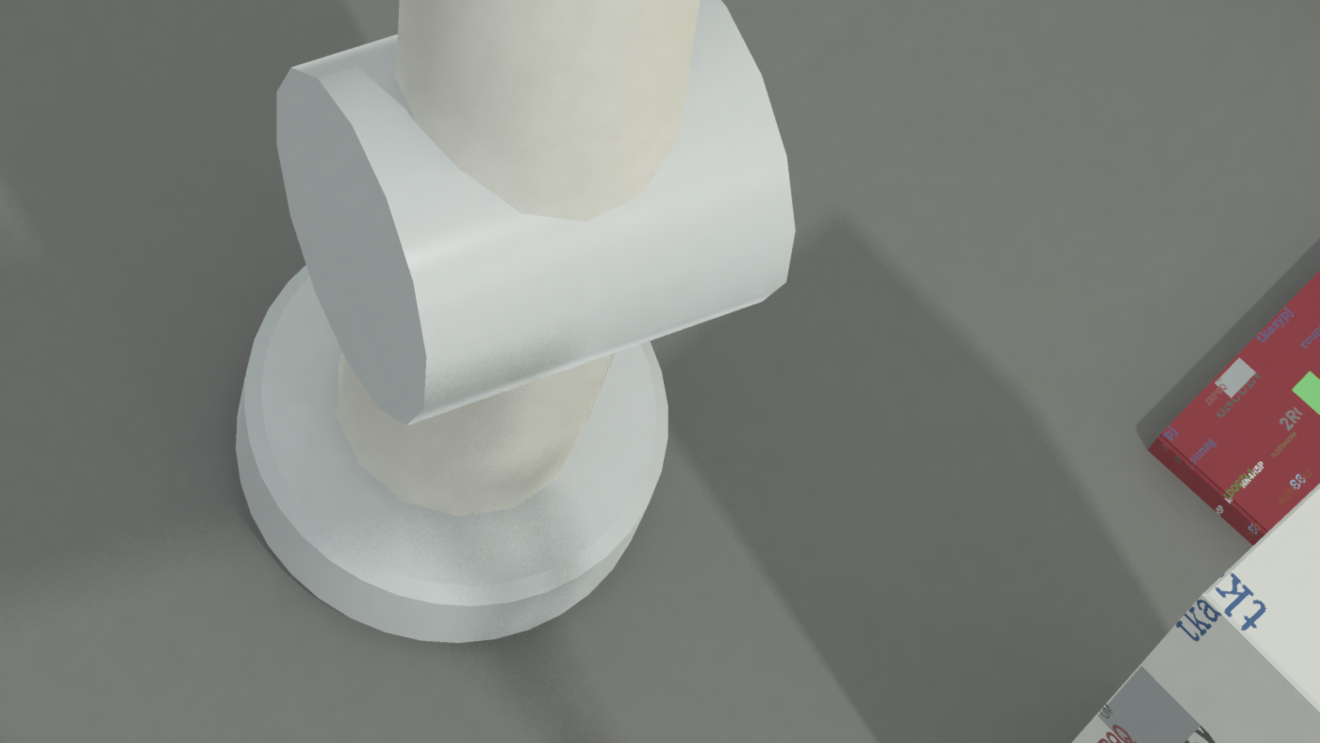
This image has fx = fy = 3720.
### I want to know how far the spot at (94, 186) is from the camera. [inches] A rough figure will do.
~40 inches

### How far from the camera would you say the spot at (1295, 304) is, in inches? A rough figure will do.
~41 inches

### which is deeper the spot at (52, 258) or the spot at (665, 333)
the spot at (52, 258)

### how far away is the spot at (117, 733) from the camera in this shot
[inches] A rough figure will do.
~37 inches

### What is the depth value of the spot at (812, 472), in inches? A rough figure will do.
~40 inches

